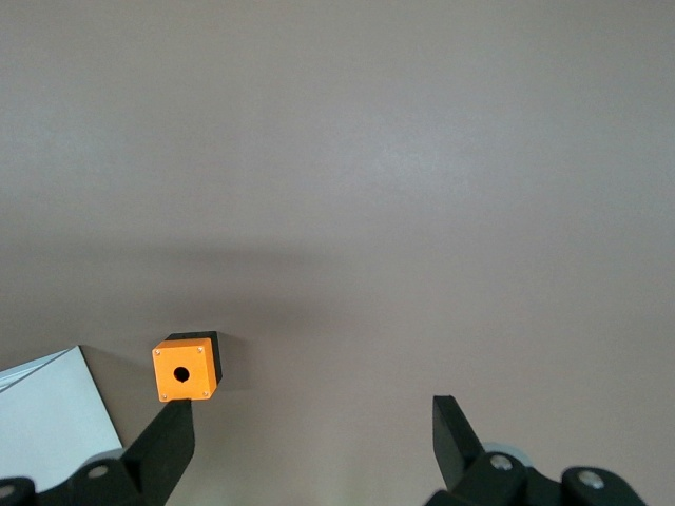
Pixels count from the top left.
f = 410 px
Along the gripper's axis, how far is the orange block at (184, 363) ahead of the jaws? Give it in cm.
About 37.7 cm

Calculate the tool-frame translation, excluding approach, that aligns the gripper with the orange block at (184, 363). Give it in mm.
Left: 197 mm; down: 132 mm

